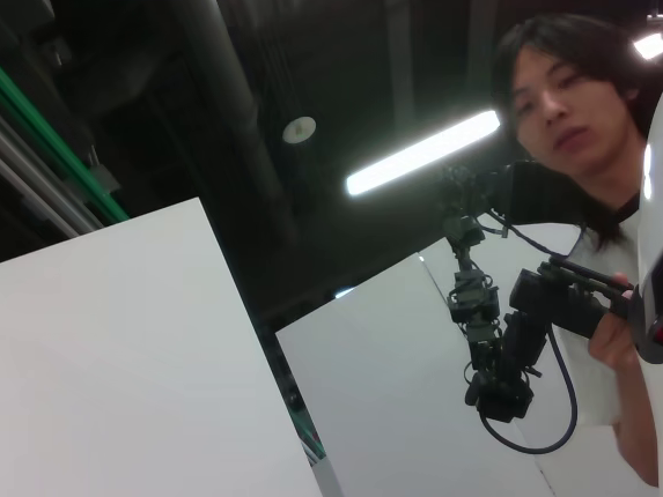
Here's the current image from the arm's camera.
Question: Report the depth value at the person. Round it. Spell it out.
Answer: ninety-three centimetres

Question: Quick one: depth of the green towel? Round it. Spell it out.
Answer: green towel not found

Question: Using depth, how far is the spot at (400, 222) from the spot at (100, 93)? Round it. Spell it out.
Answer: two hundred two centimetres

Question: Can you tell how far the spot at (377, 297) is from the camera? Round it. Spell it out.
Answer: one hundred sixty-four centimetres

